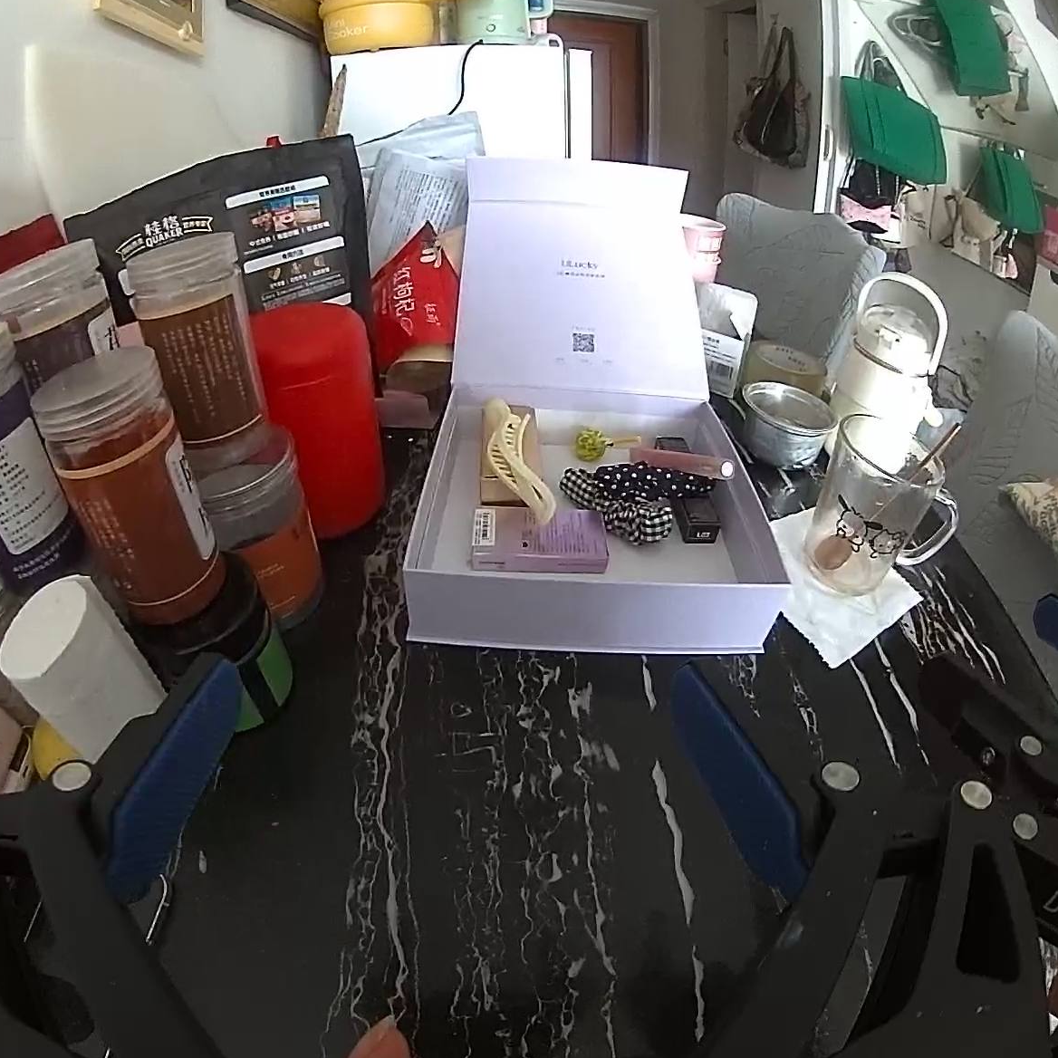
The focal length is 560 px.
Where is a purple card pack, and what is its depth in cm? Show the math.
Position in the image: (510, 539)
Edge pixels: (473, 538), (607, 542)
Size in pixels = sqrt((607 - 473)^2 + (542 - 538)^2) = 134 px
Physical size ≈ 9.0 cm
Distance = focal length * physical size / size in pixels = 560 * 9.0 / 134 = 37.6 cm
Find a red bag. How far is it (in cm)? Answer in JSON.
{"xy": [415, 290], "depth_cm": 49.8}
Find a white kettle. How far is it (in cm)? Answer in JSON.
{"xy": [883, 379], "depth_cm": 37.0}
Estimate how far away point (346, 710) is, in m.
0.289
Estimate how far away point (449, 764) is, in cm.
26.2
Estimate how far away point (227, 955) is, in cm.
17.5
